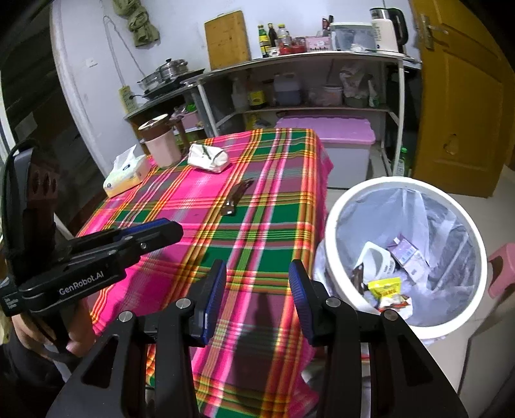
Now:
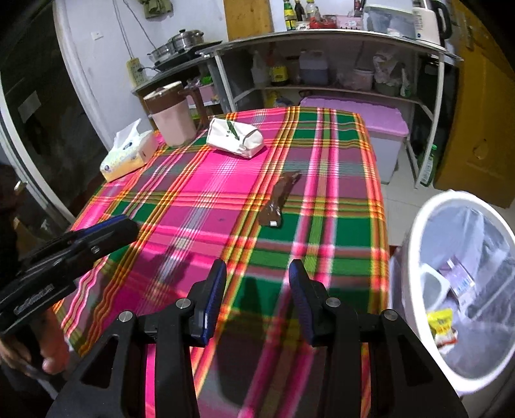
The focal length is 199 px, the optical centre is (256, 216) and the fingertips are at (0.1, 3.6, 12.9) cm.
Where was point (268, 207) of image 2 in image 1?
[226, 203]
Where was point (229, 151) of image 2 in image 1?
[204, 168]
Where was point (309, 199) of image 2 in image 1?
[257, 196]
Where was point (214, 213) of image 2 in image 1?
[191, 211]
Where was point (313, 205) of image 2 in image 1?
[259, 199]
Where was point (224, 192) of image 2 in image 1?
[199, 197]
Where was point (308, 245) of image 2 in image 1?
[251, 224]
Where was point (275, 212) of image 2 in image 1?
[230, 205]
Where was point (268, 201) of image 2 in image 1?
[228, 200]
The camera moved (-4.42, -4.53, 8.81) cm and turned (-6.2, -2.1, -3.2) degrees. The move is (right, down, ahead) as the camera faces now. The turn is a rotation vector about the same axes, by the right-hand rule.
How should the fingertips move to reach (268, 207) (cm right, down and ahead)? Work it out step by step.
Same point in image 1: (226, 203)
Lens distortion: small
Without the rotation = (226, 203) rotated by (6.2, 2.1, 3.2) degrees = (234, 180)
Shift in x = 234 - 268 = -34 px
Pixels from centre = 234 - 256 = -22 px
Depth = (focal length * move right - pixels from centre * move ahead) / shift = (199 * (-4.42) - (-22) * 8.81) / (-34) = (-879.58 - (-193.82)) / (-34) = -685.76 / (-34) = 20.2 cm
Right of the camera = (x - centre x) * depth / focal length = (268 - 256) * 20.2 / 199 = 1.2 cm
Down from the camera = (y - centre y) * depth / focal length = (207 - 216) * 20.2 / 199 = -0.9 cm
From the fingertips = (right, down, depth) - fingertips = (1.2, -0.9, 20.2) - (0.1, 3.6, 12.9) = (1.1, -4.5, 7.3) cm
Would the fingertips close on that exact spot? no
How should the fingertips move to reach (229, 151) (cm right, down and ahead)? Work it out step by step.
Same point in image 1: (204, 168)
Lens distortion: too large to triangulate
Depth ≈ 29.5 cm
Right of the camera ≈ -4.0 cm
Down from the camera ≈ -10.1 cm
From the fingertips = (right, down, depth) - fingertips = (-4.0, -10.1, 29.5) - (0.1, 3.6, 12.9) = (-4.1, -13.7, 16.6) cm
Would the fingertips close on that exact spot? no
